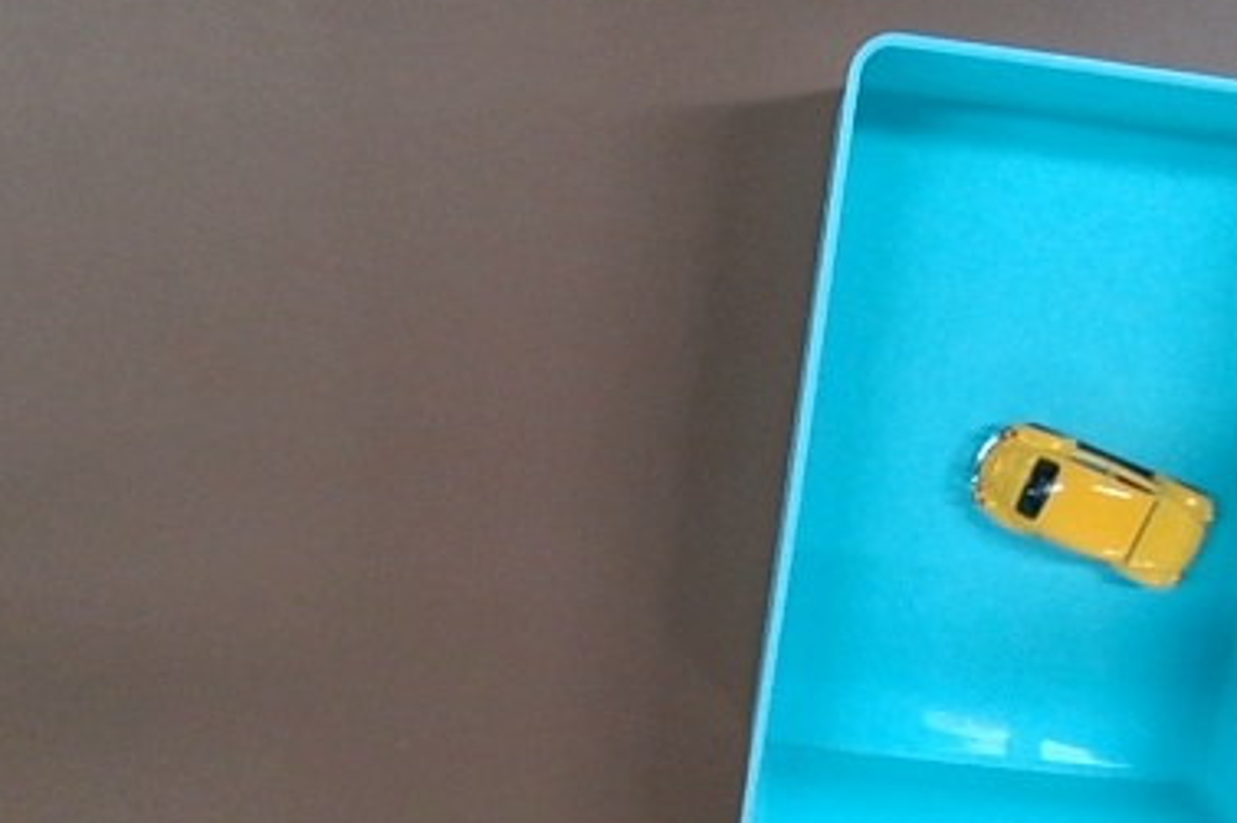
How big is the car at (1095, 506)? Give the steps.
True size ≈ 10.4 cm
Edges: (977, 458), (1199, 549)
Size in the image = √((1199 − 977)² + (549 − 458)²) = 240 px
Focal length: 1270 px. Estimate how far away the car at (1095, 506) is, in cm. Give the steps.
Distance = focal length × true size / size in the image = 1270 × 10.4 / 240 = 55.0 cm
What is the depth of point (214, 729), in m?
0.59
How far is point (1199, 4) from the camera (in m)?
0.52
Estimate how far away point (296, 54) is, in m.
0.52
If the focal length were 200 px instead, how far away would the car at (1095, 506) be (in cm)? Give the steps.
Distance = focal length × true size / size in the image = 200 × 10.4 / 240 = 8.7 cm
